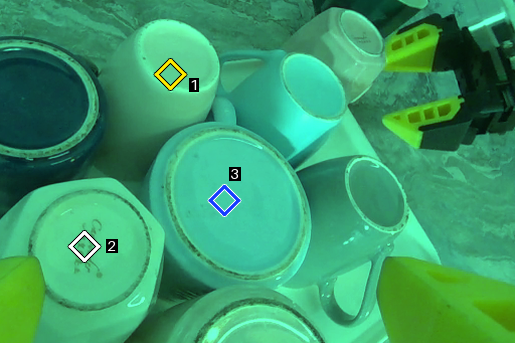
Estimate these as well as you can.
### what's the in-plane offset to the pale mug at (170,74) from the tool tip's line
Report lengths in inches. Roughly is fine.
Left by 1 in / up by 0 in

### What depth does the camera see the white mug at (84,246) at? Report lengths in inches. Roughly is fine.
6 in

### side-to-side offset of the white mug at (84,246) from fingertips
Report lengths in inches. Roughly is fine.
Left by 2 in

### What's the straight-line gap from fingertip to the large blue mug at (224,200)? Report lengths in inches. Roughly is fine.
5 in

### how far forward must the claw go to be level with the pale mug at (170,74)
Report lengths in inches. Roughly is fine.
6 in

